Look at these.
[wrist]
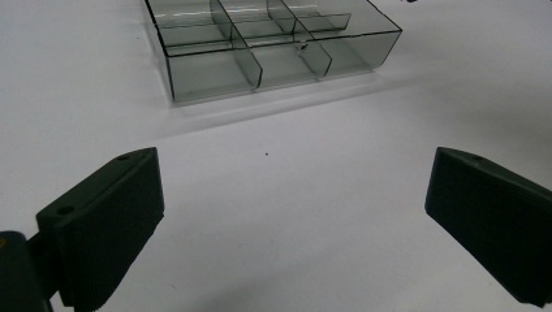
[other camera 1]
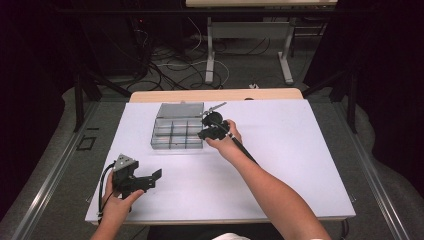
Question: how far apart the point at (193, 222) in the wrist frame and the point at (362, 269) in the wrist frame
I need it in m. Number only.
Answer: 0.095

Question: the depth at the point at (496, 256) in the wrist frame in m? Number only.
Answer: 0.072

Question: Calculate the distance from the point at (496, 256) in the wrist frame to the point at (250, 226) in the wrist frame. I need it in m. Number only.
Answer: 0.110

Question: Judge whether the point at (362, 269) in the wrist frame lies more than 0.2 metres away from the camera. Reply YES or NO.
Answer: NO

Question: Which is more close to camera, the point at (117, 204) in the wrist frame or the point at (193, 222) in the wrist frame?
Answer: point at (117, 204) in the wrist frame

